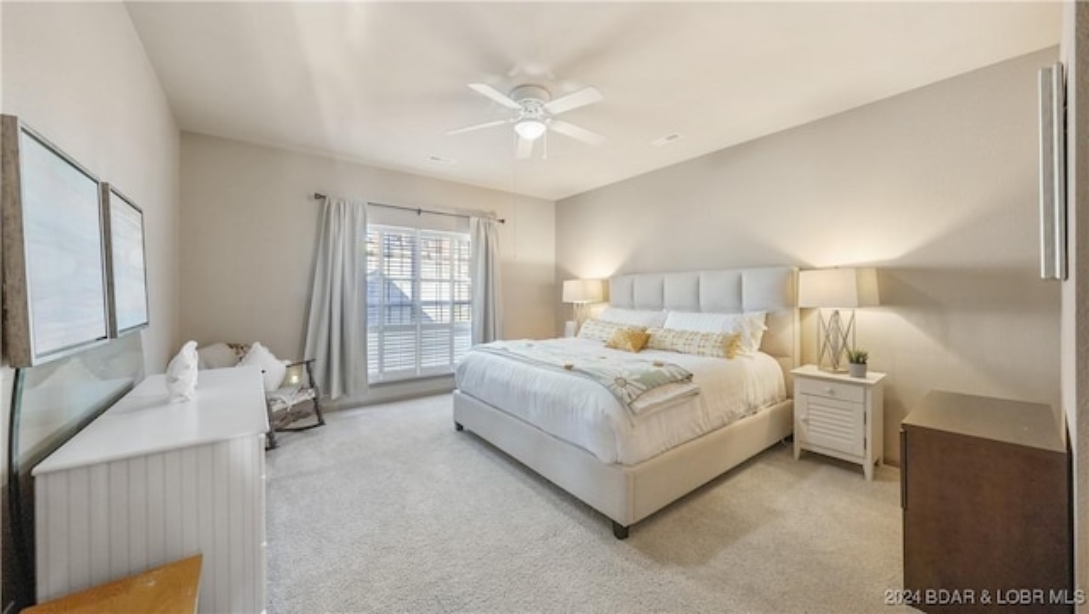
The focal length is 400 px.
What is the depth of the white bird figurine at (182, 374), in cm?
163.6
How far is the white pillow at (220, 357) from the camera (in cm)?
339.5
